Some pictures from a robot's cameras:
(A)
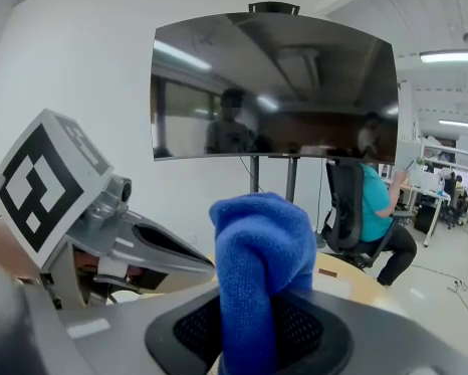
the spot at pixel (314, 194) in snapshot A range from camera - 50 inches.
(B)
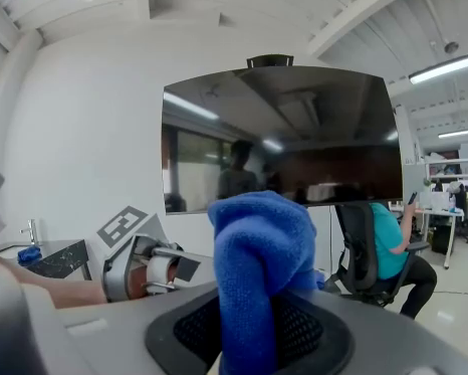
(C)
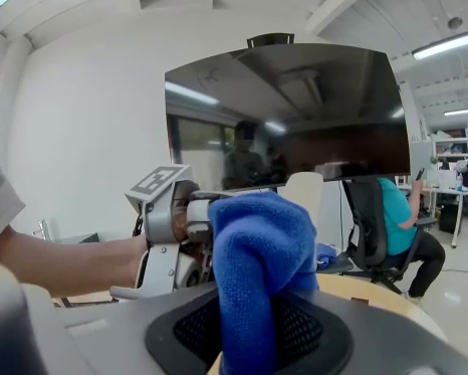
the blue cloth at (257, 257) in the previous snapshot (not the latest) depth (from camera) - 3 inches.
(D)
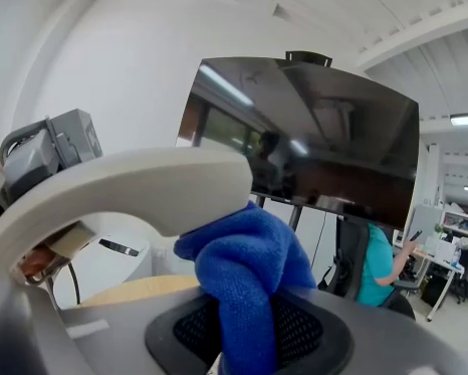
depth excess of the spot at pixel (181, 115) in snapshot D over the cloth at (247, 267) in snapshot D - 40 inches.
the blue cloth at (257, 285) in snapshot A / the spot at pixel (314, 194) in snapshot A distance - 55 inches.
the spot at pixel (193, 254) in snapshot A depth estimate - 6 inches.
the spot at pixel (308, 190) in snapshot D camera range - 23 inches.
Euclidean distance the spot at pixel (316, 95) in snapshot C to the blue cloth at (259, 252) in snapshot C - 30 inches.
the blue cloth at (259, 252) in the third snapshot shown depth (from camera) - 3 inches.
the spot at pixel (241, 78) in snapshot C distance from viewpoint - 25 inches.
